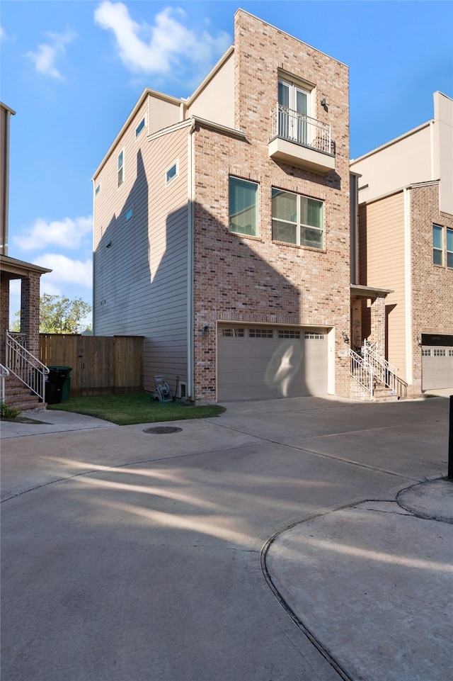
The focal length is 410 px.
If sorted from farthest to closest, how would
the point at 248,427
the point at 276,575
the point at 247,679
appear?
the point at 248,427 > the point at 276,575 > the point at 247,679

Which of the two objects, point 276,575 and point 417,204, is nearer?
point 276,575

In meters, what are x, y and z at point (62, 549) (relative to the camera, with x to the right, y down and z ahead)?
(-1.31, 1.67, 3.26)

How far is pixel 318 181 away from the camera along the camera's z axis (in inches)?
556

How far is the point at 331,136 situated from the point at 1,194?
38.7 feet

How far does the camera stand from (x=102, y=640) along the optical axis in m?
2.22

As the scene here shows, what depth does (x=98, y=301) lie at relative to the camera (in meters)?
21.4

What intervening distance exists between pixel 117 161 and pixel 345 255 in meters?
11.7

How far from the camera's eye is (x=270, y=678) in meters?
1.96

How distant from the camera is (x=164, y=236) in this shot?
13.6 m

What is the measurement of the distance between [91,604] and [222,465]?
3.24 m

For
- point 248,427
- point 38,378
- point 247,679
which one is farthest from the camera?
point 38,378

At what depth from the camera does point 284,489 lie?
4.69 metres

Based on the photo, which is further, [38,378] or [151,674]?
[38,378]

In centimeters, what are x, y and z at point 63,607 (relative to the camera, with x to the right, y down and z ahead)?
(-100, 164, 251)

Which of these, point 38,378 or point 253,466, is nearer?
point 253,466

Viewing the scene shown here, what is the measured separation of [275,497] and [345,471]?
4.64ft

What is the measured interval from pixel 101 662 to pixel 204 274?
1022 cm

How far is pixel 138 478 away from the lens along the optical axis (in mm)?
5086

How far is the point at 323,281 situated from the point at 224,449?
9.07 m

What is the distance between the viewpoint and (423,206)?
17.2 meters

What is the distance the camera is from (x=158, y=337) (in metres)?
14.0

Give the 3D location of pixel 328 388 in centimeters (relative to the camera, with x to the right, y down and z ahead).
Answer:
(361, 170, 1439)
